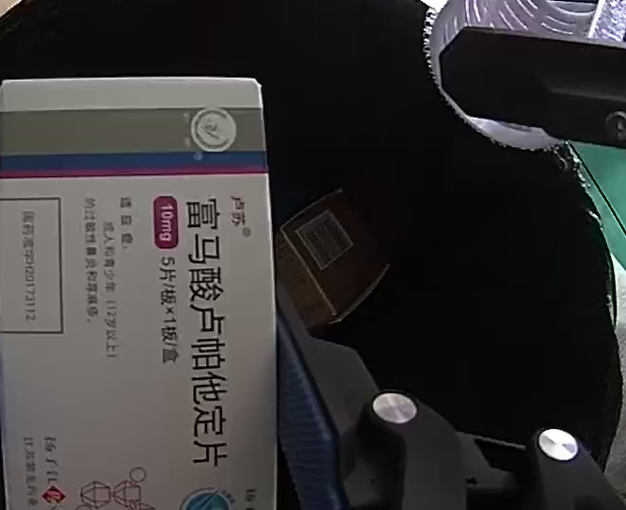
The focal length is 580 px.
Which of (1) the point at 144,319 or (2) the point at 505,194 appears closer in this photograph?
(1) the point at 144,319

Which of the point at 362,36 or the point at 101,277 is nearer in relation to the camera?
the point at 101,277

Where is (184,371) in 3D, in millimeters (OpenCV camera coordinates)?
(-22, 21, 99)

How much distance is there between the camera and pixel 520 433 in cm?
20.7

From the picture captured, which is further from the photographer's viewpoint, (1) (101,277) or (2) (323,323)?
(2) (323,323)

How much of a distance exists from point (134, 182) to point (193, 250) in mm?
16

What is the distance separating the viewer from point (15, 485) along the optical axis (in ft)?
0.287

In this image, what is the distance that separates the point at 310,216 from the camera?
0.878 ft

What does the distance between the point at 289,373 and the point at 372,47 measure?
0.154 m

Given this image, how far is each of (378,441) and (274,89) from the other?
0.174m

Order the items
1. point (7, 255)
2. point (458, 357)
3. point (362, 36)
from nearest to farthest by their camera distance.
point (7, 255), point (362, 36), point (458, 357)

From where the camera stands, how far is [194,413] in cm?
9.9

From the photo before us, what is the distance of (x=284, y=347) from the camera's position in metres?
0.104

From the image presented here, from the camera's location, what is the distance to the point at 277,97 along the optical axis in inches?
9.11

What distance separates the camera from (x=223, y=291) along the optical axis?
0.102 meters

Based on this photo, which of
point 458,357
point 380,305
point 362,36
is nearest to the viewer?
point 362,36

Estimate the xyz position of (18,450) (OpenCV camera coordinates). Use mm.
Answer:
(-48, 36, 88)

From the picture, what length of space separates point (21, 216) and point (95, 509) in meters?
0.055

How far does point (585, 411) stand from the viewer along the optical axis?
178 millimetres

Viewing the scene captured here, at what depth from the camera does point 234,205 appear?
10.3 centimetres

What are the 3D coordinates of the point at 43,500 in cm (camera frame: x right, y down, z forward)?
(-4.4, 4.6, 8.9)

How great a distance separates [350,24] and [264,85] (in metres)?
0.043

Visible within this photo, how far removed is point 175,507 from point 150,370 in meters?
0.027
